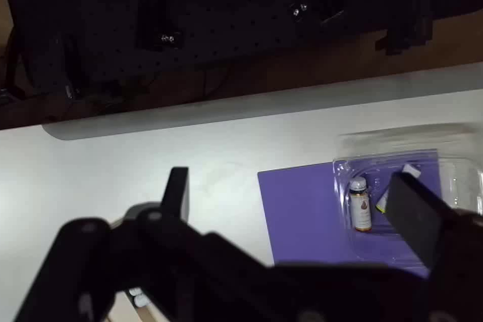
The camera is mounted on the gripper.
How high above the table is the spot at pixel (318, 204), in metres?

Its height is 0.000 metres.

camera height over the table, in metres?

It's 0.570 metres up.

